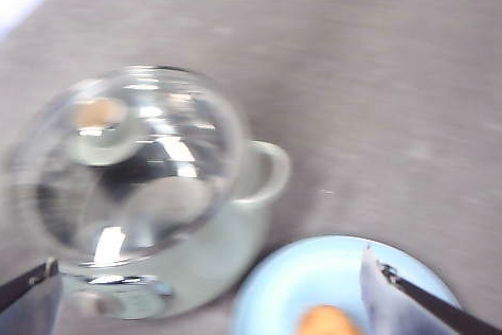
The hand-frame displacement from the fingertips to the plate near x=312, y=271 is 99 mm to the right, 185 mm down and 294 mm forward.
